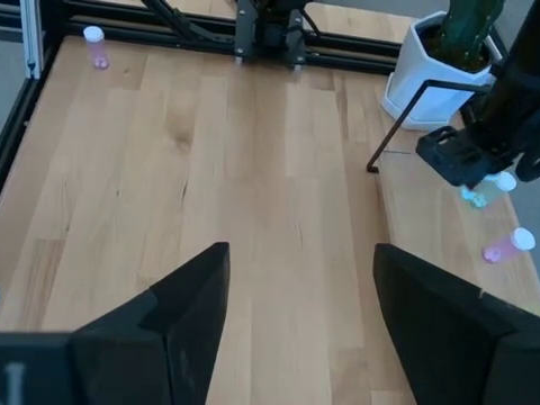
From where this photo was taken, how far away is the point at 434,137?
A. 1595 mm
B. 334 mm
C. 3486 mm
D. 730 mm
B
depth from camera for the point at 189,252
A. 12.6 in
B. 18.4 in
B
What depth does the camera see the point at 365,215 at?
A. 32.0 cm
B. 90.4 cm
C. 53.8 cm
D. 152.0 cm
C
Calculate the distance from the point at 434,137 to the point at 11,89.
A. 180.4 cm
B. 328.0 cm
A
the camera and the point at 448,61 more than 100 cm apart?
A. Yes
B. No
B
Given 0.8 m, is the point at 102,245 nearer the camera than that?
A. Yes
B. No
A
